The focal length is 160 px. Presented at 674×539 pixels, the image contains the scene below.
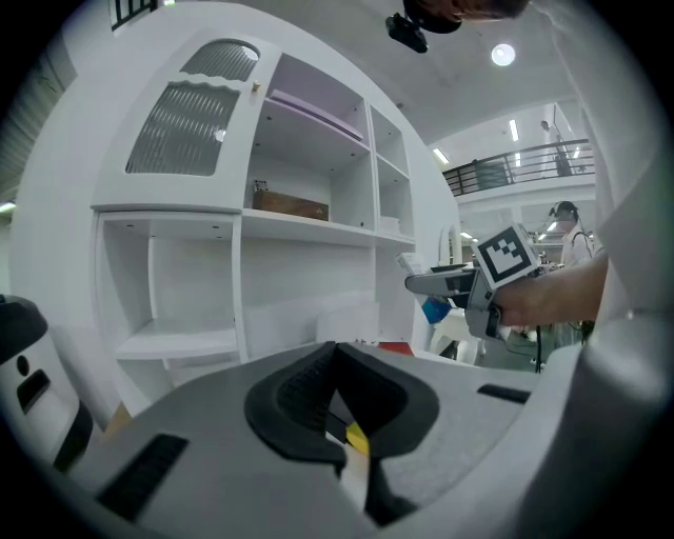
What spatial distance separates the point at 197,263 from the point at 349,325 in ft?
2.17

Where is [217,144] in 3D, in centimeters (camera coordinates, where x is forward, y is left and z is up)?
(21.6, 22.8, 23.4)

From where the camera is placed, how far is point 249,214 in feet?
0.91

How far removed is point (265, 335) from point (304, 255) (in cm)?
36.4

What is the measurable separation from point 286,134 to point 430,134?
5.27 m

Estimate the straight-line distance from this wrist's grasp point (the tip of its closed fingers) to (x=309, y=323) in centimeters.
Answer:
61.4

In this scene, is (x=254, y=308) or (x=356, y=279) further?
(x=356, y=279)

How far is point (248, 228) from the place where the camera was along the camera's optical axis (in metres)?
0.38

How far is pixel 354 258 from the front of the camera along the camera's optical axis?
2.721ft

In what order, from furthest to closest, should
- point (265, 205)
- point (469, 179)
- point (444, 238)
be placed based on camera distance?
1. point (469, 179)
2. point (444, 238)
3. point (265, 205)

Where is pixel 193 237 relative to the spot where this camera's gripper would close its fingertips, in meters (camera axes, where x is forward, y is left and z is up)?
(0.254, 0.423, 0.136)

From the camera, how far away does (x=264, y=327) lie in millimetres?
564

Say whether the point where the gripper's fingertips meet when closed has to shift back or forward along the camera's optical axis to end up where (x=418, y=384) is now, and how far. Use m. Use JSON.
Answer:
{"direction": "back", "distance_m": 0.057}

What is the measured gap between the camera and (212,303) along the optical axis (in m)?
0.44

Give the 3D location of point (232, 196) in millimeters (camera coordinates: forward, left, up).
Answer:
(244, 189, 127)

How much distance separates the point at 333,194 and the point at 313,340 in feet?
2.22

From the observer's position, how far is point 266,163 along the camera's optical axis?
51.5 cm

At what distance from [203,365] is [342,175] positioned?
89.5 centimetres

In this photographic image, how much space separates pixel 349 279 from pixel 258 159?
670 millimetres

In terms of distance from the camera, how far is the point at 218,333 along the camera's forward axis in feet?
0.94

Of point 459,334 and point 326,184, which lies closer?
point 326,184

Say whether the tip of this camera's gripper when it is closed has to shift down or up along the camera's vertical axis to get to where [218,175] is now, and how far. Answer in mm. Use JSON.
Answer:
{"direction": "up", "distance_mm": 218}

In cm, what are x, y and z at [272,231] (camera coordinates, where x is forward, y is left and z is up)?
(43.0, 18.4, 10.0)

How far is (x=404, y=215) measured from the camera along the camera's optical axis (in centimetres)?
71.8

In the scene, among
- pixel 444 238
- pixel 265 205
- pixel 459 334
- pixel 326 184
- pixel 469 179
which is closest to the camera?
pixel 265 205

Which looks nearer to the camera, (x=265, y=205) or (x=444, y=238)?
(x=265, y=205)

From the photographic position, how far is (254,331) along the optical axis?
54.0 centimetres
